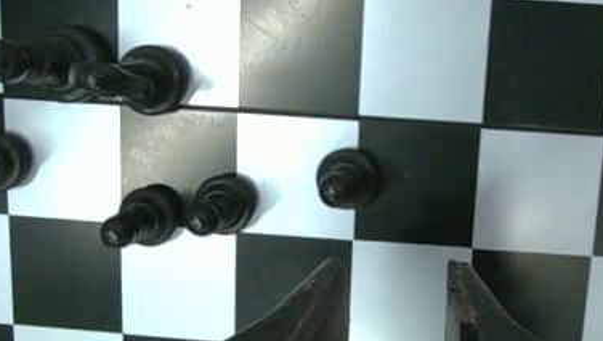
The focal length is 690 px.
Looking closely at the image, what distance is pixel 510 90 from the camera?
168mm

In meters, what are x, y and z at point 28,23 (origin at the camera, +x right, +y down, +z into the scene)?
(-0.069, -0.038, 0.192)

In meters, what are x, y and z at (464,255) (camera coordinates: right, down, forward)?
(0.043, 0.022, 0.177)

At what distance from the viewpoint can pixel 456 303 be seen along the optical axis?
111mm

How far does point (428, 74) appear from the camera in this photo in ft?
0.56

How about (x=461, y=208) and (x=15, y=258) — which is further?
(x=15, y=258)

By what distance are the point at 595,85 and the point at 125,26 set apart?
120mm

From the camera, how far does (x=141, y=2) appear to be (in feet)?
0.61

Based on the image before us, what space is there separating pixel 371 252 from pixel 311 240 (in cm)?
1.6

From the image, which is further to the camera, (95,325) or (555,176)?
(95,325)

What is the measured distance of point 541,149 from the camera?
0.554 ft

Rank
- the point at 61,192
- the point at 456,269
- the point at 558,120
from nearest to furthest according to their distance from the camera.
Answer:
1. the point at 456,269
2. the point at 558,120
3. the point at 61,192

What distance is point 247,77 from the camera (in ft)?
0.60

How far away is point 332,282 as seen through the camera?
12.7 centimetres

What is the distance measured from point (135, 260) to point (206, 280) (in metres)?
0.02

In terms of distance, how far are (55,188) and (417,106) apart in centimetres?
9.9

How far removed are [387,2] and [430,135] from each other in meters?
0.04

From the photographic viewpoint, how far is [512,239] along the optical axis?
0.17m

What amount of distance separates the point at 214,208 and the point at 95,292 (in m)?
0.05

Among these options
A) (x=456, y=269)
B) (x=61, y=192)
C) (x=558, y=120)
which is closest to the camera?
(x=456, y=269)

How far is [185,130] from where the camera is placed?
188mm

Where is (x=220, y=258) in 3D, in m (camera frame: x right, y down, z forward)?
(-0.021, 0.024, 0.191)

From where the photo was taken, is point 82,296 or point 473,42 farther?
point 82,296
